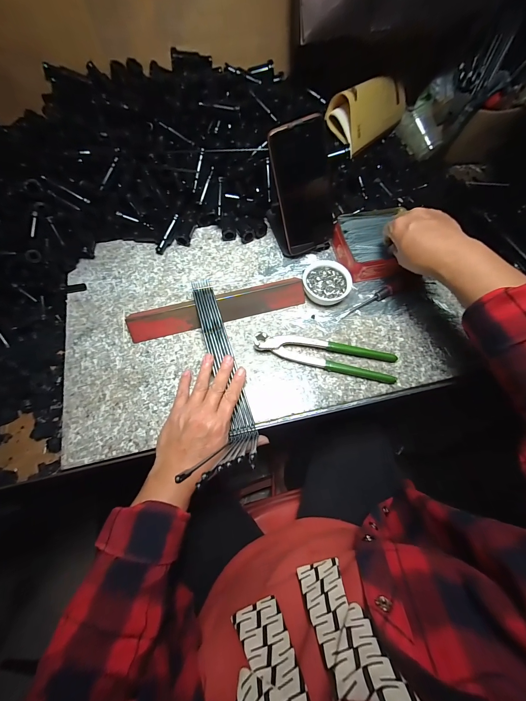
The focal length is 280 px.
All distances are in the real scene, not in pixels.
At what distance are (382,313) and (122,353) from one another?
39.3cm

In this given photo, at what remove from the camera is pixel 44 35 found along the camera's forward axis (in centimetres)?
42.9

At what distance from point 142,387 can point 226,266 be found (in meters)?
0.23

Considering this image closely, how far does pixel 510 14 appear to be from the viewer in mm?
464

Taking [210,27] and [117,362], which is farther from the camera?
[210,27]

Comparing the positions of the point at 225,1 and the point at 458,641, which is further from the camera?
the point at 225,1

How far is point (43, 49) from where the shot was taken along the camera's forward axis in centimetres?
44.2

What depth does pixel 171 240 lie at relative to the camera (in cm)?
47.7

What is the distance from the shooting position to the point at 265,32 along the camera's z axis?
0.47 metres

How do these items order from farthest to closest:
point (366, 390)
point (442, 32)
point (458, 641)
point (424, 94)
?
point (424, 94)
point (442, 32)
point (366, 390)
point (458, 641)

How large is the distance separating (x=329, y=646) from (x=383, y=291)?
0.41m

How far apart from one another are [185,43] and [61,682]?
2.629 feet

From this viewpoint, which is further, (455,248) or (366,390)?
(366,390)

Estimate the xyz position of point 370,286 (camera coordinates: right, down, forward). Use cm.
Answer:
(17.3, -10.3, 45.7)

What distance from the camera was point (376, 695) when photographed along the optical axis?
160mm

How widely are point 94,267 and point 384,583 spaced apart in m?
0.55

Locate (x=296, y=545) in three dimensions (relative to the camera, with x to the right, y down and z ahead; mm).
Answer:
(43, 250, 365)

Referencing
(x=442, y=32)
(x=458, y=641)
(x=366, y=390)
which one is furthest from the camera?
(x=442, y=32)

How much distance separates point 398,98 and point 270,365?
596 mm

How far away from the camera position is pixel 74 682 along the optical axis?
221 mm

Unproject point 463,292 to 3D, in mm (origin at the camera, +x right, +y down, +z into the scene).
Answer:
(219, -63, 310)

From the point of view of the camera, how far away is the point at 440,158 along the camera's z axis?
605mm

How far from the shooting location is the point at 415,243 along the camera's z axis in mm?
343
